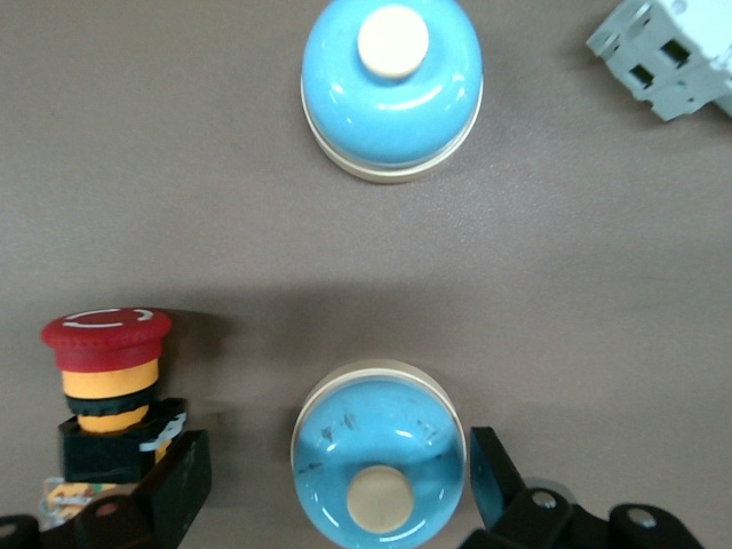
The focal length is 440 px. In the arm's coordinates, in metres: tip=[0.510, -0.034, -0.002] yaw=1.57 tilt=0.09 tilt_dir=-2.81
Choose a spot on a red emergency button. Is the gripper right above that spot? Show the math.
Red emergency button: at (108, 340)
Spot straight below the gripper: (339, 437)
Gap right in the image ~ -0.069 m
Gap up in the image ~ 0.041 m
Image right, in the arm's axes = (cos(yaw), sin(yaw)) = (cos(1.57), sin(1.57)) = (0.001, 1.000)
Image up, in the arm's axes = (-sin(yaw), cos(yaw)) = (-1.000, 0.001)
Move = gap right * image right + gap up * image up = -0.069 * (0.001, 1.000) + 0.041 * (-1.000, 0.001) = (-0.041, -0.069) m
Goal = tip + move = (0.510, -0.034) + (-0.041, -0.069) = (0.469, -0.103) m
Length of the move = sqrt((-0.041)**2 + (-0.069)**2) = 0.080 m
Lined up (within 0.02 m)? 0.080 >= 0.02, so no
